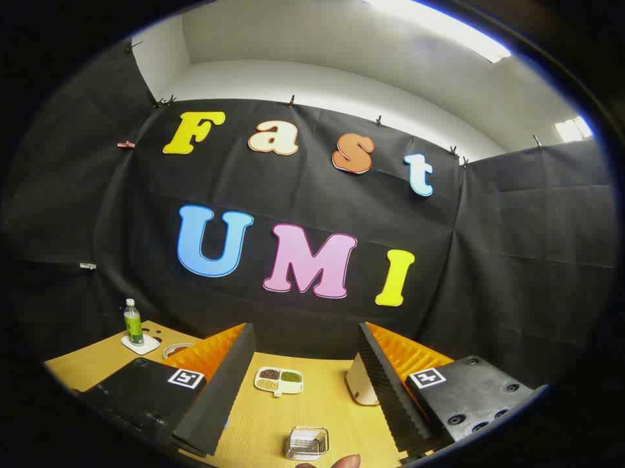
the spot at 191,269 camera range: 774mm
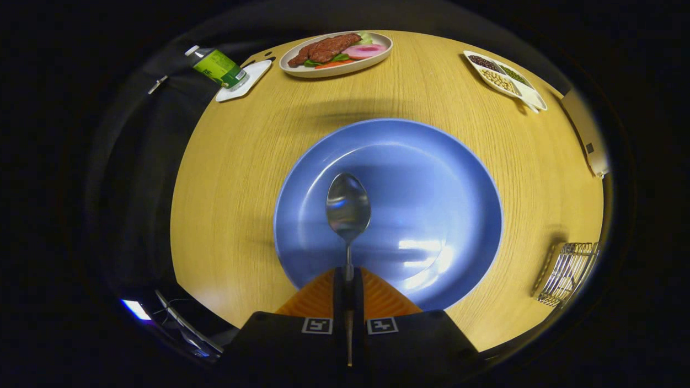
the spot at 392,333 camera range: 49mm
